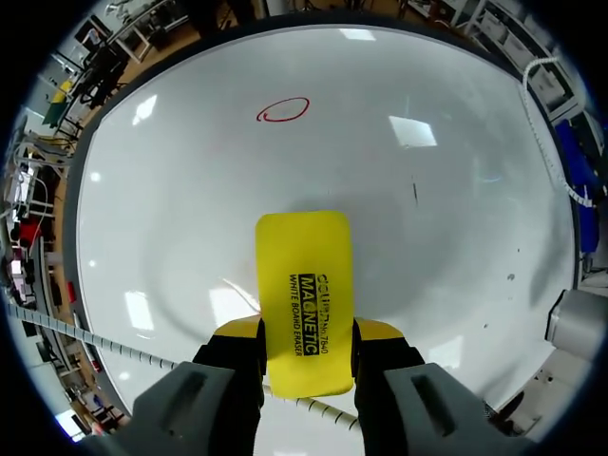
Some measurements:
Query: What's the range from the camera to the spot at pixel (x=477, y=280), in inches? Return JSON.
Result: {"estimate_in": 4.8}
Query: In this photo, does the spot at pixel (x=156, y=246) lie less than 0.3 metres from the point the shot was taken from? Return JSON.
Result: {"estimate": true}
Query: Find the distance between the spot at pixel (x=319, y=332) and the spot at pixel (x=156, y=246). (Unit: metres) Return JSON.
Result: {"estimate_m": 0.152}
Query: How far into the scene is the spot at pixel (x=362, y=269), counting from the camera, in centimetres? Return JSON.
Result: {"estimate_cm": 12.8}
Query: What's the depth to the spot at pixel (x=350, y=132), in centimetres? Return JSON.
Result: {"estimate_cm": 13.6}
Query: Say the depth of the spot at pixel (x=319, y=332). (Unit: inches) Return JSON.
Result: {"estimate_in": 3.4}
